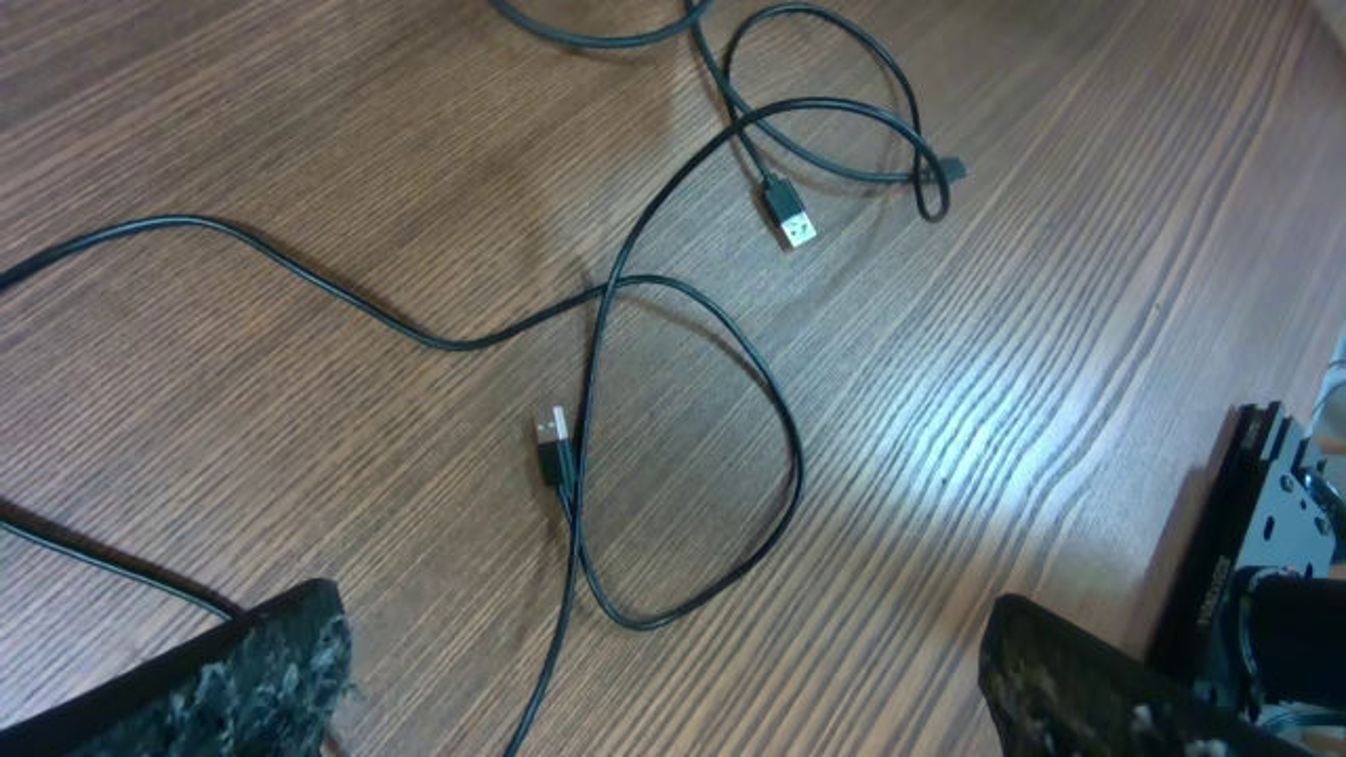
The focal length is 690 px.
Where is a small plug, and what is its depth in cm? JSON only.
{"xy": [783, 200], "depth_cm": 31.6}
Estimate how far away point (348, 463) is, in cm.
23.1
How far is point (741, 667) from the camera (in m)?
0.27
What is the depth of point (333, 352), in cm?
23.5
